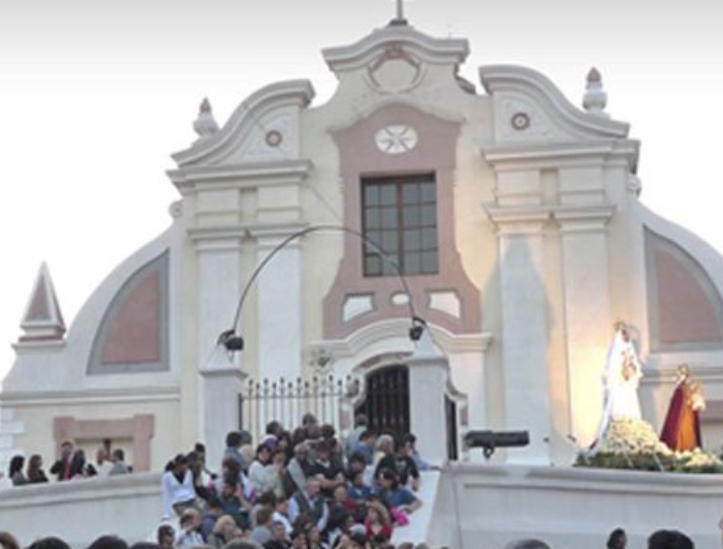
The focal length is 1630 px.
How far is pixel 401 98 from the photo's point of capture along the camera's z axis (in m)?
31.5

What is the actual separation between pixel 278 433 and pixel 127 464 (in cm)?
906

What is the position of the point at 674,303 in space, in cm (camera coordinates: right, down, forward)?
(575, 54, 3015)

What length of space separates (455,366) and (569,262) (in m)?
2.86

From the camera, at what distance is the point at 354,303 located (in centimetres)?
3085

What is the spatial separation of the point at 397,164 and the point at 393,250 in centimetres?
164

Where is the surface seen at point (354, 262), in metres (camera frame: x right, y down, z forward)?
(-0.14, -0.22, 30.98)

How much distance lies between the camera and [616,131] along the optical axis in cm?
3070

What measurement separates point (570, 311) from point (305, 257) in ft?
16.9

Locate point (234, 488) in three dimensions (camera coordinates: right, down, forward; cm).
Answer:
(-147, 247, 1868)

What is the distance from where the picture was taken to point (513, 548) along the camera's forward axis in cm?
667

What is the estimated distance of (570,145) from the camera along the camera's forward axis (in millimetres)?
30696

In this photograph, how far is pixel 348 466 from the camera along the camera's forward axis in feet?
63.6

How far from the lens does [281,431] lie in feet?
66.3

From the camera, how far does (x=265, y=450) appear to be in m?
19.4

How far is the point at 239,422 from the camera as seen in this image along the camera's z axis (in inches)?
922

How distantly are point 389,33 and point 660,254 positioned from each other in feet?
21.8

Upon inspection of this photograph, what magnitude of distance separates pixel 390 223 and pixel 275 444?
1226 cm
